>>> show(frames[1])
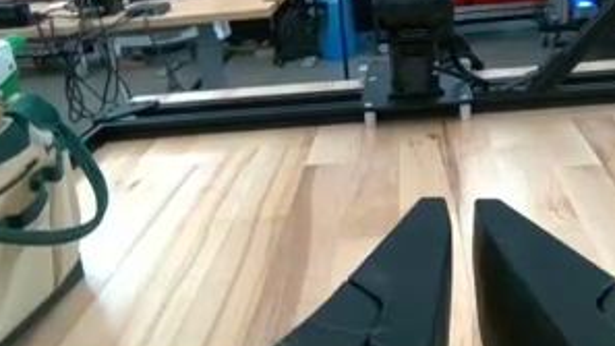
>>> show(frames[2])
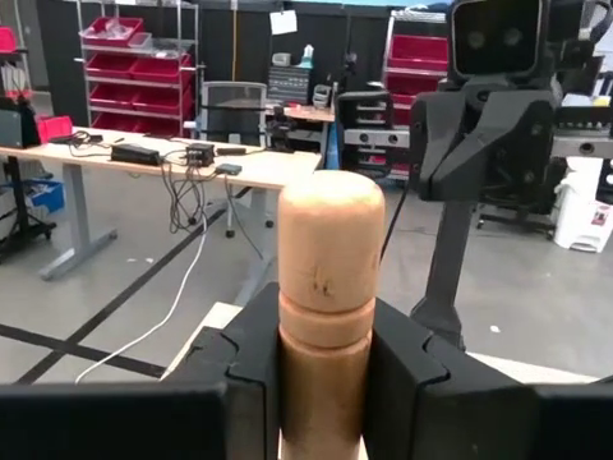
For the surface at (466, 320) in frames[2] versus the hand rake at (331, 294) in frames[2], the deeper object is the surface at (466, 320) in frames[2].
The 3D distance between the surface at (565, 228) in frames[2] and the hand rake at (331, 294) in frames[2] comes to 161.3 in.
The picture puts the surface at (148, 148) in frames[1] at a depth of 30.5 in.
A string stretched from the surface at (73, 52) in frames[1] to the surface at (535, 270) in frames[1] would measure 96.7 in.
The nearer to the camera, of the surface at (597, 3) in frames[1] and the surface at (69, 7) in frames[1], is the surface at (69, 7) in frames[1].
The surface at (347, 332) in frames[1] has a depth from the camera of 2.6 in.
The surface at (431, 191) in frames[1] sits 22.7 in from the camera.
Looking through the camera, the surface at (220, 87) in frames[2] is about 117.6 in away.
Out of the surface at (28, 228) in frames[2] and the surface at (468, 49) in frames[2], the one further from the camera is the surface at (28, 228) in frames[2].
